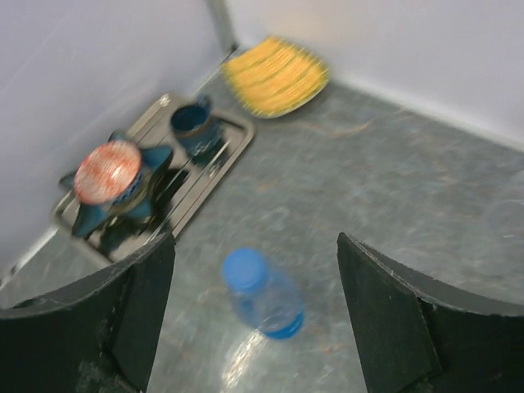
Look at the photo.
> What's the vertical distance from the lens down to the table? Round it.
around 45cm
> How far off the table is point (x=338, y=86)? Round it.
around 0cm
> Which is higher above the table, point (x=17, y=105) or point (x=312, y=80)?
point (x=17, y=105)
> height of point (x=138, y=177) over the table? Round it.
around 6cm
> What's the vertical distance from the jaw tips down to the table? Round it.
around 31cm
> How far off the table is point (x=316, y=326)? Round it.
around 0cm
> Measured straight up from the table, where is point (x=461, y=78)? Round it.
around 6cm
